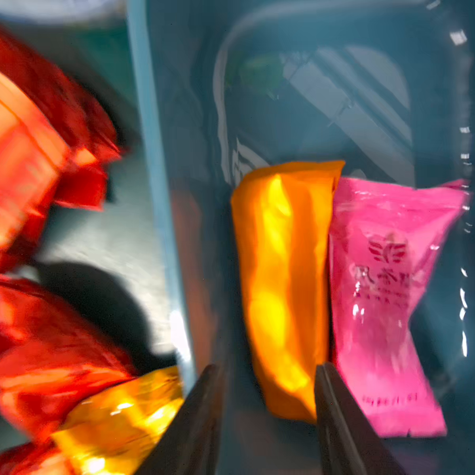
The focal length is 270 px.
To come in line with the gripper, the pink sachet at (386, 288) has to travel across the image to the left.
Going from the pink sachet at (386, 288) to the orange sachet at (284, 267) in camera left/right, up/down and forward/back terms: 4.9 centimeters to the left, 1.0 centimeters up and 0.5 centimeters back.
